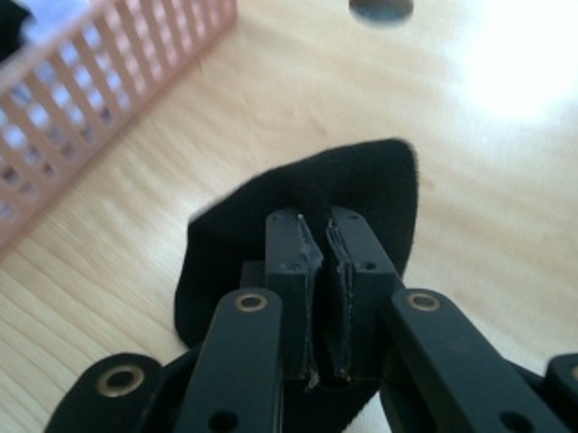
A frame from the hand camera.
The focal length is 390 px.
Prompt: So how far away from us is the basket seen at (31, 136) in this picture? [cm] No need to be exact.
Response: Somewhere near 19 cm.

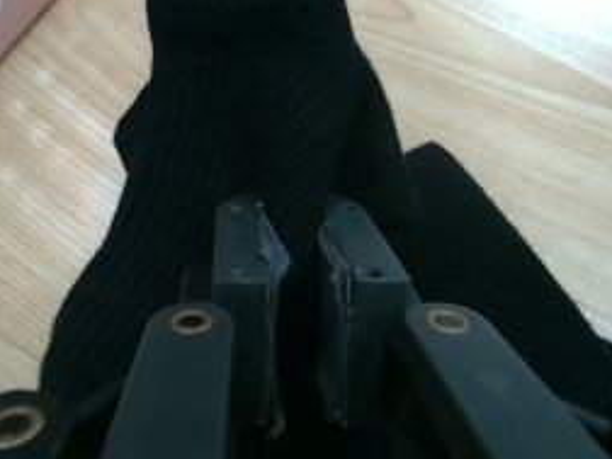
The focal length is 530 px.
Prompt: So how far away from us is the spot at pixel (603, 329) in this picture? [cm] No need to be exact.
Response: Somewhere near 15 cm.

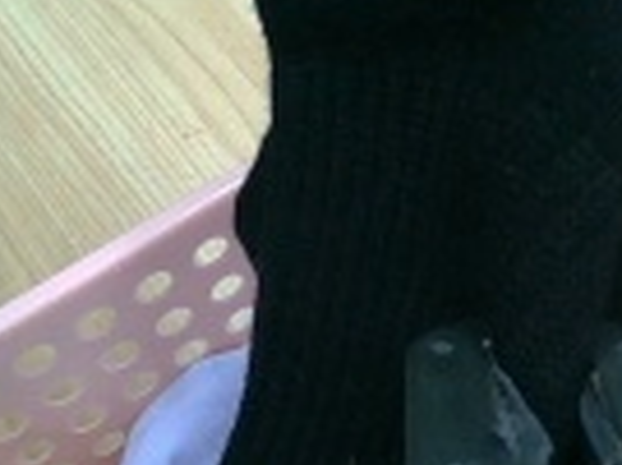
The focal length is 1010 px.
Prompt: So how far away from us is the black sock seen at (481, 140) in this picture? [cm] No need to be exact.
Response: Somewhere near 11 cm.

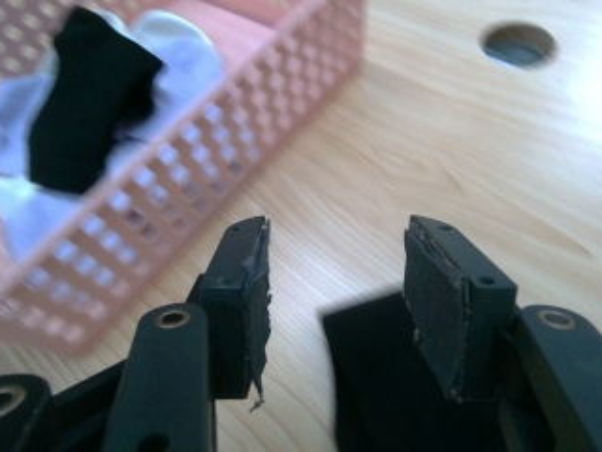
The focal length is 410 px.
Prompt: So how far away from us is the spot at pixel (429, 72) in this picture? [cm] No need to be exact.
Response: Somewhere near 28 cm.

